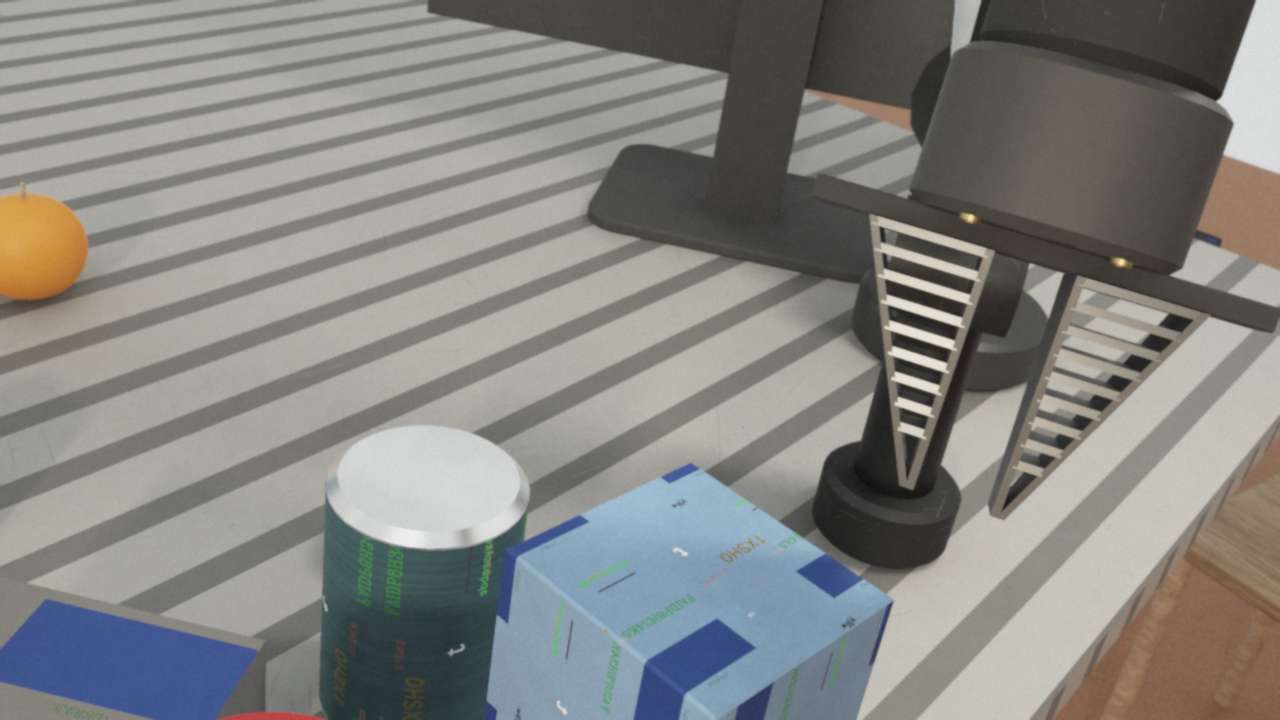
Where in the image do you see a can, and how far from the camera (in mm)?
(415, 573), 455 mm

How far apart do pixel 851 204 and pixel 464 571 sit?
217 millimetres

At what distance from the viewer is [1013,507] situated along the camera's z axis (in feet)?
1.019

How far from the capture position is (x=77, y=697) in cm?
41.1

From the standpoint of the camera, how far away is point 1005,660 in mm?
606

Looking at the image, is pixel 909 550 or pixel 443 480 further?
pixel 909 550

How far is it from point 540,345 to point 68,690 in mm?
416

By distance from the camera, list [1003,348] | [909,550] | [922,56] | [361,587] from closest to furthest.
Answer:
1. [361,587]
2. [909,550]
3. [1003,348]
4. [922,56]

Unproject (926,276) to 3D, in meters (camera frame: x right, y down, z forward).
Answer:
(0.127, -0.037, 0.582)

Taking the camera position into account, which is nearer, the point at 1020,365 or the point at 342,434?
the point at 342,434

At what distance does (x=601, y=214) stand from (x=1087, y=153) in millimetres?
682

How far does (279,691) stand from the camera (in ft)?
1.722

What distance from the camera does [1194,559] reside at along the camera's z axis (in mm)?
1585

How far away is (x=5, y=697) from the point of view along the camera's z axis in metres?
0.407

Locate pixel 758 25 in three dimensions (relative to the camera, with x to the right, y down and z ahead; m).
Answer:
(0.083, -0.233, 0.914)

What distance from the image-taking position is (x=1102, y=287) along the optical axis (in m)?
0.295

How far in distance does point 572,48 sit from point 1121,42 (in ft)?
3.557

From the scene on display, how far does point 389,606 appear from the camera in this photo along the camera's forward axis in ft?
1.519
